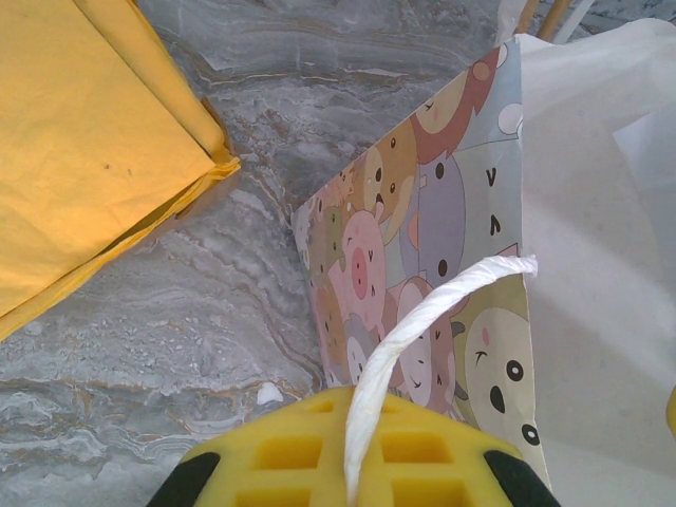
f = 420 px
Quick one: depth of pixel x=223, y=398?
33.2 cm

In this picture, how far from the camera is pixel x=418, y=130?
16.1 cm

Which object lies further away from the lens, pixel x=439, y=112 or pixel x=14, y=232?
pixel x=14, y=232

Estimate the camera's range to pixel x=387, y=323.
19.6 cm

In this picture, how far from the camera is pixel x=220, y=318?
34.0 cm

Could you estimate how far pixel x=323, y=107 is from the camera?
39.7 cm

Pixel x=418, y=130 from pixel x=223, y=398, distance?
26.9 cm

